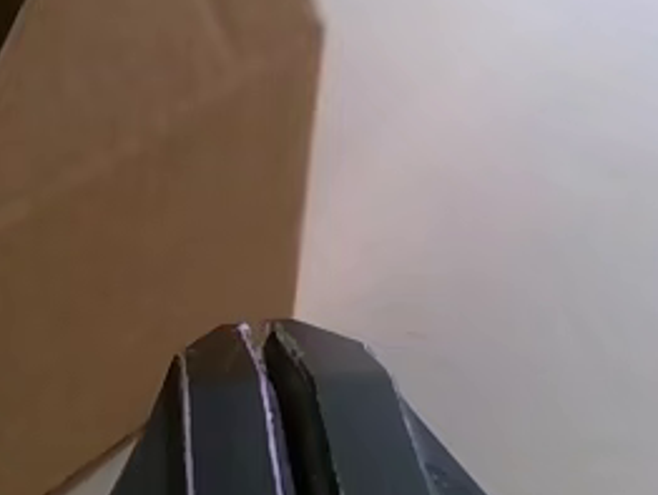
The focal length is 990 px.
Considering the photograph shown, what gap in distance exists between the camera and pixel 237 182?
5.57 inches

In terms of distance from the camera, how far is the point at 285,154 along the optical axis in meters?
0.145

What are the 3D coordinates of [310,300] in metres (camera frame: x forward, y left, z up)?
(0.178, 0.004, -0.010)

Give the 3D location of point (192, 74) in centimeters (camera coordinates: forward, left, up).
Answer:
(12.6, 1.8, 2.2)

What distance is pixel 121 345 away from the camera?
0.144 m

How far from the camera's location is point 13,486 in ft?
0.474

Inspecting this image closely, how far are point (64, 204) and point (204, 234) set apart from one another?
27mm

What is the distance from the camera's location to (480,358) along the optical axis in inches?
6.76

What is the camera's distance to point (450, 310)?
0.177 metres

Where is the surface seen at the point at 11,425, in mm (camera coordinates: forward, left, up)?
(136, 46, -26)

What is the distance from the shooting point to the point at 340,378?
78mm

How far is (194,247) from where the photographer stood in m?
0.143

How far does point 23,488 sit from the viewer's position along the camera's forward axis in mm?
147
